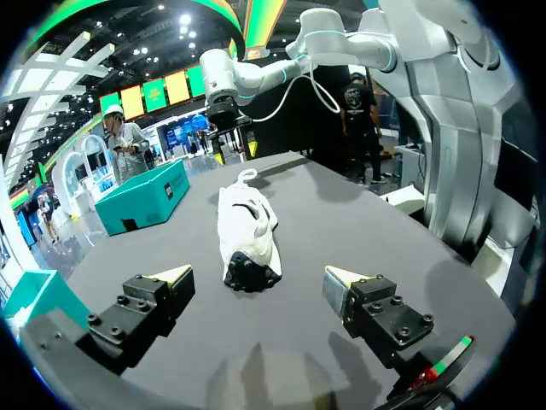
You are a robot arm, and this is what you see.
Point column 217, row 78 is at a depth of 1.3 feet.
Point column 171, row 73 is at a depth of 13.1 feet.
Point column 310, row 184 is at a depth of 1.9 feet.
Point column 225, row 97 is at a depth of 1.4 feet.
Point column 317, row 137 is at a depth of 7.9 feet.
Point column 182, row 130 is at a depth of 15.4 feet.
